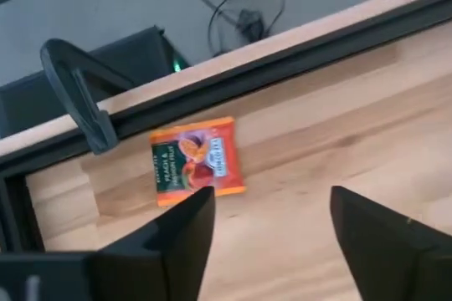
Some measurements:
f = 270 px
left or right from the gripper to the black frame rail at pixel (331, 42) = right
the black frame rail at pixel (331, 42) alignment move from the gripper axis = right: 5 cm and up: 7 cm
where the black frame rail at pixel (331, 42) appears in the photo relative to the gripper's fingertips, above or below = above
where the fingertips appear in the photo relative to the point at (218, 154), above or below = below
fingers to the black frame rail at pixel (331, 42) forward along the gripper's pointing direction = 13 cm
